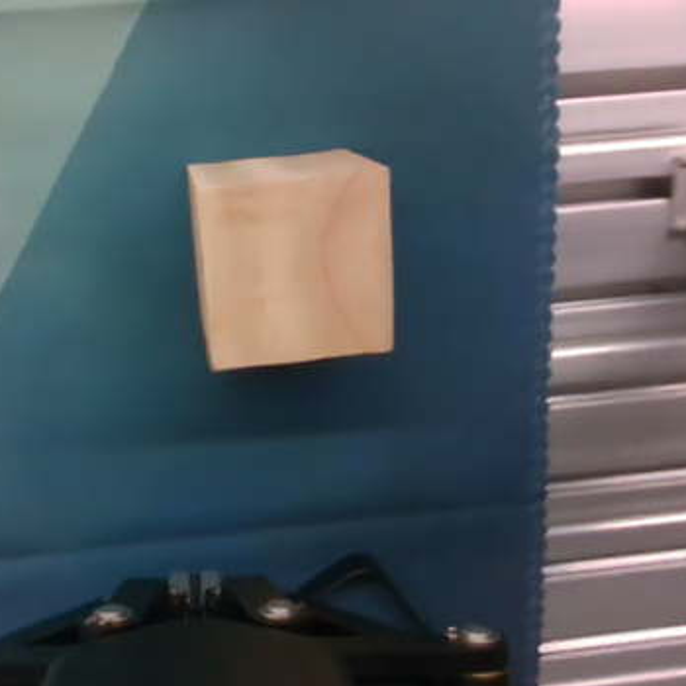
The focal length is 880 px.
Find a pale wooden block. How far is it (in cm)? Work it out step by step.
Pixel: (291, 212)
Opposite edges: (196, 268), (391, 248)
Apparent span = √((391 - 196)² + (268 - 248)²) = 196 px
Real span ≈ 6.0 cm
Distance = focal length · real span / apparent span = 880 · 6.0 / 196 = 26.9 cm
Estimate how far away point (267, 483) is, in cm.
35.9
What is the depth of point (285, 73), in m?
0.313
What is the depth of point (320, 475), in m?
0.360
